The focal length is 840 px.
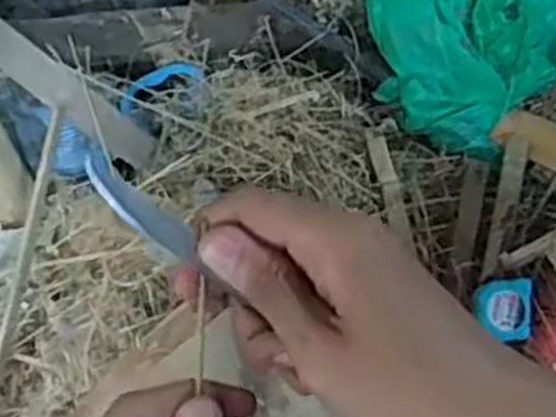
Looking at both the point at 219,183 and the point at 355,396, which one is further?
the point at 219,183

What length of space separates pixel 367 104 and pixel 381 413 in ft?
2.247

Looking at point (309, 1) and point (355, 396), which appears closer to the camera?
point (355, 396)

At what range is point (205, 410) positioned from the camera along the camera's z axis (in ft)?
0.967

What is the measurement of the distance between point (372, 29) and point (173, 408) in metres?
0.666

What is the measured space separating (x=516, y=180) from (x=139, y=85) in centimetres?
41.9

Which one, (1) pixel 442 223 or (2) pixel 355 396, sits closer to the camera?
(2) pixel 355 396

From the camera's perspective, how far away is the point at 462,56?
2.838 feet

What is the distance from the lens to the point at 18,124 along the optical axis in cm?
94.8

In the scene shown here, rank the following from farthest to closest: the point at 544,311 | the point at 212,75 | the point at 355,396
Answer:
the point at 212,75, the point at 544,311, the point at 355,396

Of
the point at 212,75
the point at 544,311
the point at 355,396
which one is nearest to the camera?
the point at 355,396

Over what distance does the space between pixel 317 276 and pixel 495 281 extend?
569mm

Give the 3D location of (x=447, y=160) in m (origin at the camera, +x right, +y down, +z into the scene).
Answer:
(0.187, -0.052, 0.915)

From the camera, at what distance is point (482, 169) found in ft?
2.935

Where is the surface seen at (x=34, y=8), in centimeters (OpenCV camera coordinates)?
(-31.2, -25.7, 106.9)

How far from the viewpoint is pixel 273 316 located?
0.946 ft

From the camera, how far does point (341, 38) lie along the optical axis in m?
0.897

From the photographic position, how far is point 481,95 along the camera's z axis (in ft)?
2.938

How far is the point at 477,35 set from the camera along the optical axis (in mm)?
879

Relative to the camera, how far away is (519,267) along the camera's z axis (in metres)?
0.843

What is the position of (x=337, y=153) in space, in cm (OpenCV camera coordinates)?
(6.4, -5.9, 89.9)

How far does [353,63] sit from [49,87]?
32.1cm

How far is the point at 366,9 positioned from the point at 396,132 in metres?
0.140
